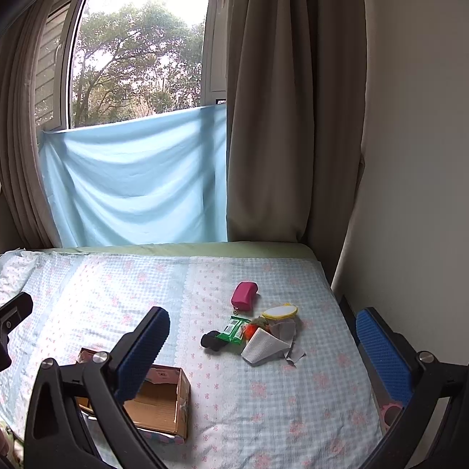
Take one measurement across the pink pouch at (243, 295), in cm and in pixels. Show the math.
Actual span ≈ 10.5 cm
Endpoints: (239, 310), (248, 281)
Apparent span = √((248 - 239)² + (310 - 281)²) = 30 px
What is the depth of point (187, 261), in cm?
90.4
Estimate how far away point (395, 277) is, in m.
0.642
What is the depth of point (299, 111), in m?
0.725
